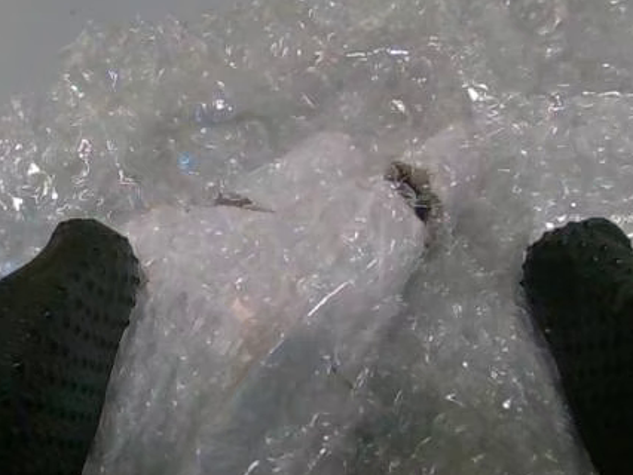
| the point at column 511, row 67 observed depth | 12 cm |
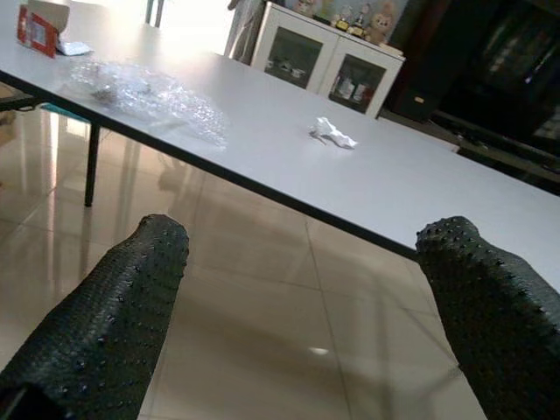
| the wrap at column 144, row 87 observed depth | 46 cm |
